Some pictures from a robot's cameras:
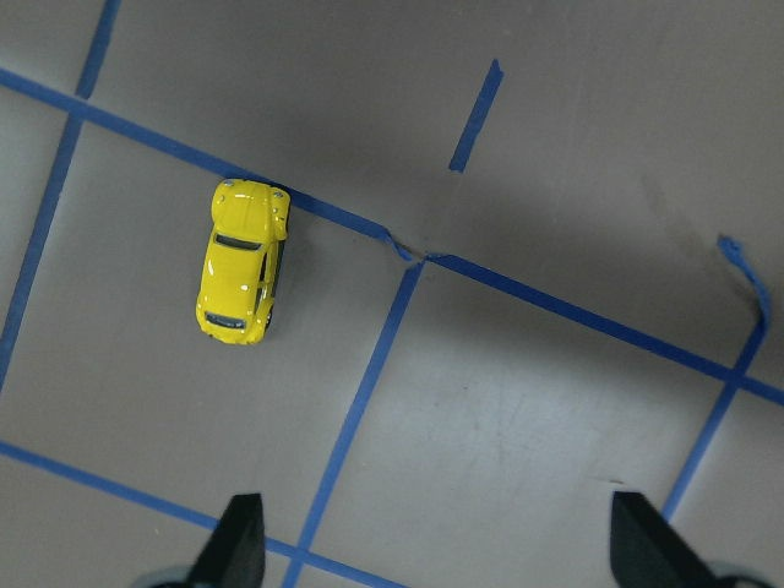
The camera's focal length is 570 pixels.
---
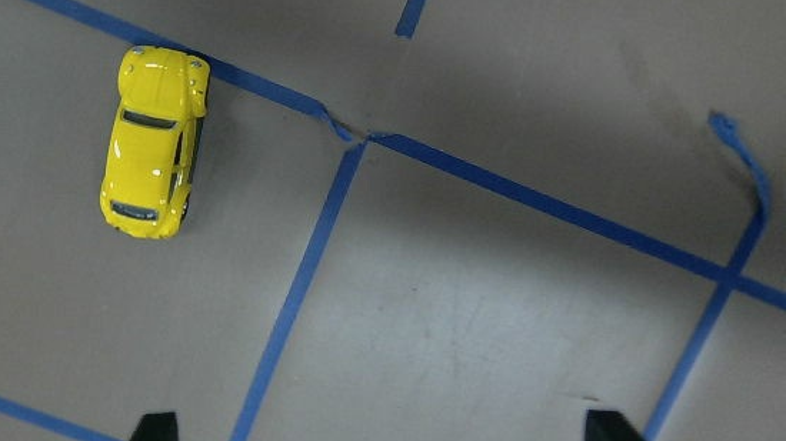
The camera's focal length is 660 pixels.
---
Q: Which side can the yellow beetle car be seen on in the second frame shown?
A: Left
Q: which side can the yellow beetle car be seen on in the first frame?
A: Left
